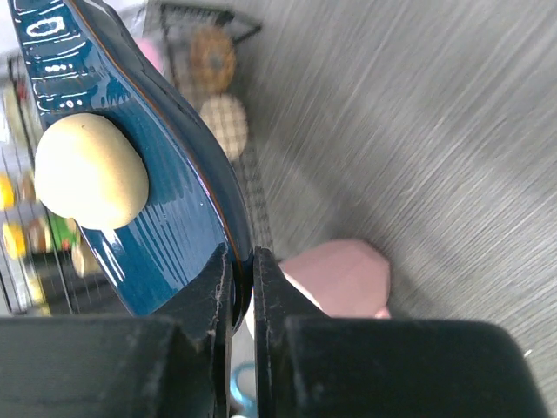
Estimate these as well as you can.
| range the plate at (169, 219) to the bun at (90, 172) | 4.1 cm |
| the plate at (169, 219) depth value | 17.6 cm |
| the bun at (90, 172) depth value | 15.9 cm |
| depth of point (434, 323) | 3.5 cm |
